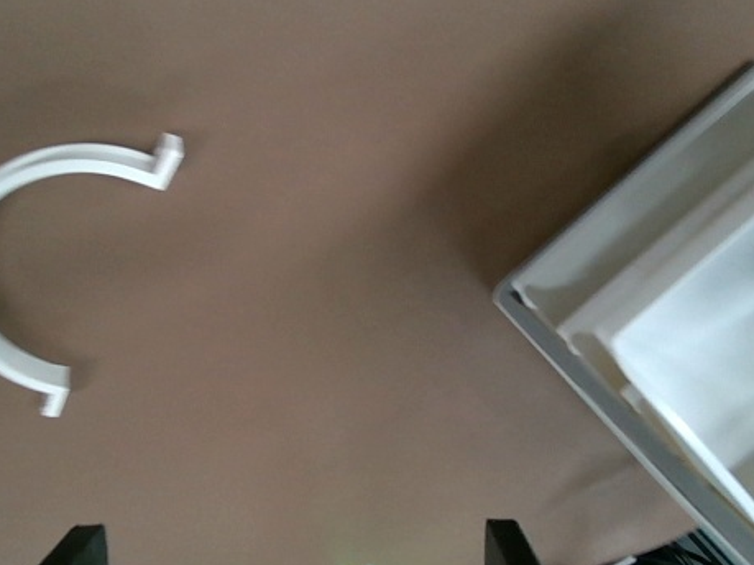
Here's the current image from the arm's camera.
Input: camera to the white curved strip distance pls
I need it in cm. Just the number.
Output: 35.7
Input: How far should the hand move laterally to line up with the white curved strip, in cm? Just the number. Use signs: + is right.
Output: -9.4
